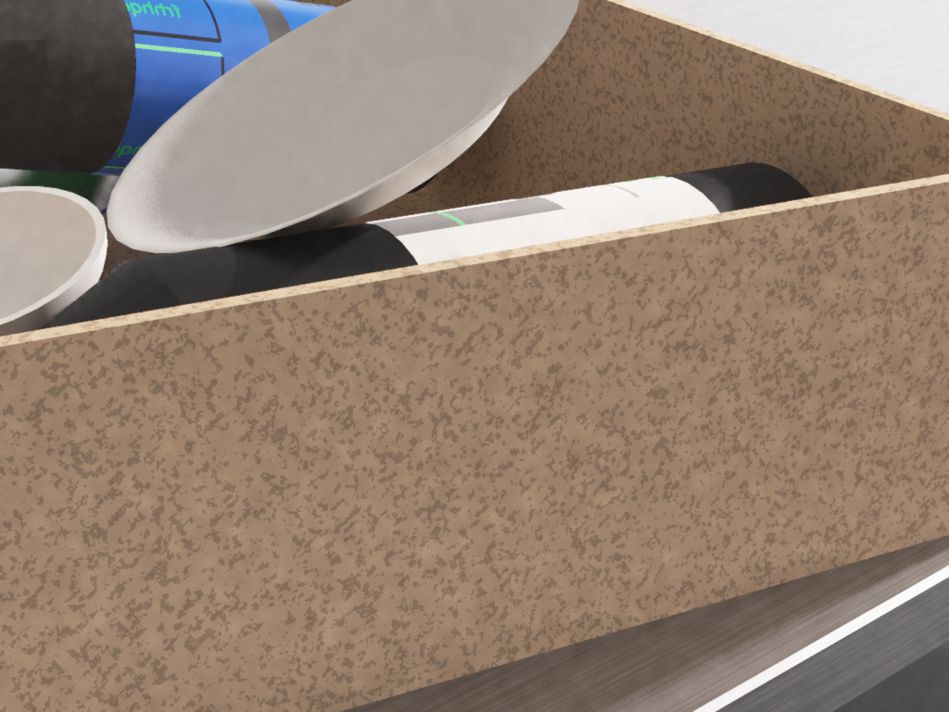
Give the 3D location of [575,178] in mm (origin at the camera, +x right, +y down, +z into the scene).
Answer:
(42, -73, 867)

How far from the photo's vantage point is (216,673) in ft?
1.750

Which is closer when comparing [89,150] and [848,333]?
[848,333]

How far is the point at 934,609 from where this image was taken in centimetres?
64.9

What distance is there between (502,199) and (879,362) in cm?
31.7

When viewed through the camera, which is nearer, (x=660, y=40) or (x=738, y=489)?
(x=738, y=489)

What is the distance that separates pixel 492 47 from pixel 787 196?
0.111 m

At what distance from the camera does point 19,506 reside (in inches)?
19.15

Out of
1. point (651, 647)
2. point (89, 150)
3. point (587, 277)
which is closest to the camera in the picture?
point (587, 277)

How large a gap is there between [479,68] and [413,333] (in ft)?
0.633

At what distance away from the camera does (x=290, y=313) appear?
1.669 feet

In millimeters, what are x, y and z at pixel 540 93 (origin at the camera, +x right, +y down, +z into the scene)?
(28, -109, 878)

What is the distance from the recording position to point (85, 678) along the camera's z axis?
0.512 meters

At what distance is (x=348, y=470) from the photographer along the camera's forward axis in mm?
534

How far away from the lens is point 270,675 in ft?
1.781

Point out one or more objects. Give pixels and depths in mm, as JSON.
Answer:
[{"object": "plate", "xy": [332, 120], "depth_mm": 722}]

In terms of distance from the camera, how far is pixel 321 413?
52.4 cm

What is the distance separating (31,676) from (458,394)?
128 mm
